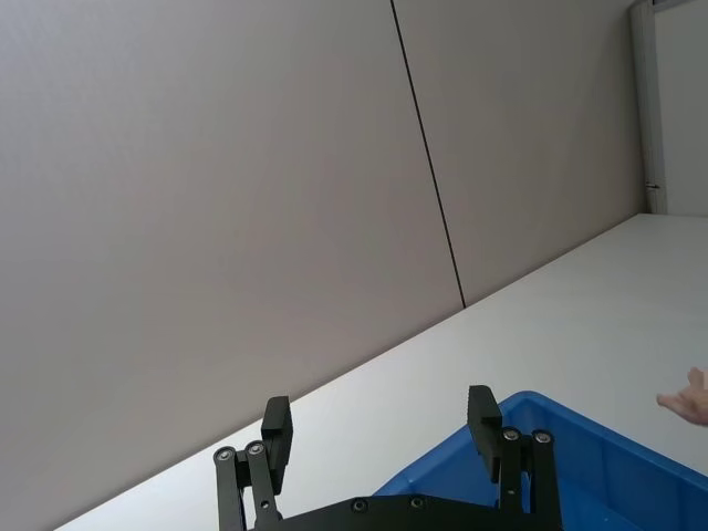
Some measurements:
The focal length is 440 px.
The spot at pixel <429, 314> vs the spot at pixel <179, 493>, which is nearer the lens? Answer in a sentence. Out of the spot at pixel <429, 314> and the spot at pixel <179, 493>, closest to the camera is the spot at pixel <179, 493>.
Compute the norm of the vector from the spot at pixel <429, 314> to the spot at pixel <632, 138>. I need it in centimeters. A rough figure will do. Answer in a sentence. The spot at pixel <429, 314> and the spot at pixel <632, 138> sit about 48 centimeters from each other.
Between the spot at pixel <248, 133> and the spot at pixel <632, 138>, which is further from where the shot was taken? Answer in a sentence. Between the spot at pixel <632, 138> and the spot at pixel <248, 133>, the object deeper in the scene is the spot at pixel <632, 138>.
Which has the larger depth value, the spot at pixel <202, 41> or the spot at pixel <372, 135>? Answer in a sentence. Between the spot at pixel <202, 41> and the spot at pixel <372, 135>, the one lying at greater depth is the spot at pixel <372, 135>.
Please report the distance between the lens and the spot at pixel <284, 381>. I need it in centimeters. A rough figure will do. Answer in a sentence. From the viewpoint of this photo, the spot at pixel <284, 381> is 53 centimeters away.
